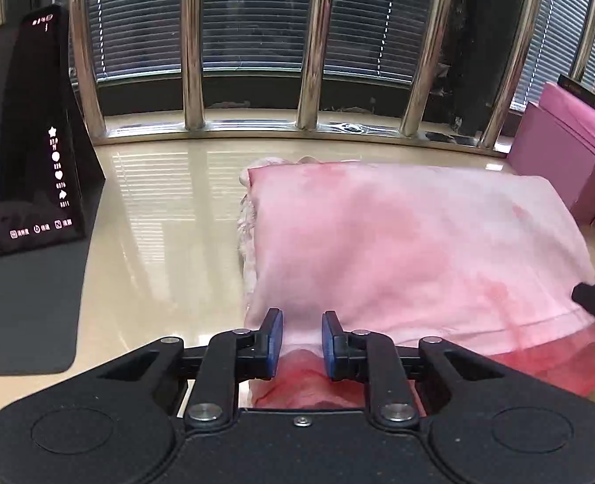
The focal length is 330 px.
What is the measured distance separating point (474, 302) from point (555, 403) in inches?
4.19

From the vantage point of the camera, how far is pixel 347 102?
40.4 cm

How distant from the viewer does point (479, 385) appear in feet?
0.208

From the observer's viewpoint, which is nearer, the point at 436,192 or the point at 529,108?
the point at 436,192

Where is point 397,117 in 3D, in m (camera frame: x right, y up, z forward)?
(0.138, 0.171, 0.418)

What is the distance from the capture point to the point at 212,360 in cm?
8.1

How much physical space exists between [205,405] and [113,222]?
23.1 cm

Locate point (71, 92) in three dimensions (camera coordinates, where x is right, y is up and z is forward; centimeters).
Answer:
(-17.2, 11.2, 18.7)

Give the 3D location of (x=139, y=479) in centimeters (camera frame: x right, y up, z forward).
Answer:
(-2.6, -3.9, 3.9)

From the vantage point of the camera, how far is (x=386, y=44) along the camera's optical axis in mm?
383

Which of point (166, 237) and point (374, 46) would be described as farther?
point (374, 46)

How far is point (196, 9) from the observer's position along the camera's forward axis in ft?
0.840

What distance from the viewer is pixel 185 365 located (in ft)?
0.294

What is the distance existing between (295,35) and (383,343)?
36.8 cm

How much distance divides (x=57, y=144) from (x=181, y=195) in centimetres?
12.0

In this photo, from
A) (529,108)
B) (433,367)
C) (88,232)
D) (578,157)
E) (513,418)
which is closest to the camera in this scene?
(513,418)

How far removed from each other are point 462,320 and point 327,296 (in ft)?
0.230

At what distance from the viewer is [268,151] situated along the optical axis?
0.338m

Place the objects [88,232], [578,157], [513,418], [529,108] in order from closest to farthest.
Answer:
[513,418]
[88,232]
[578,157]
[529,108]

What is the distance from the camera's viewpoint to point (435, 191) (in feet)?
0.611

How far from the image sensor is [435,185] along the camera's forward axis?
19.0 centimetres

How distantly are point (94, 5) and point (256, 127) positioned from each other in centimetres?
30.0

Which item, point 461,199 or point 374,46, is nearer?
point 461,199
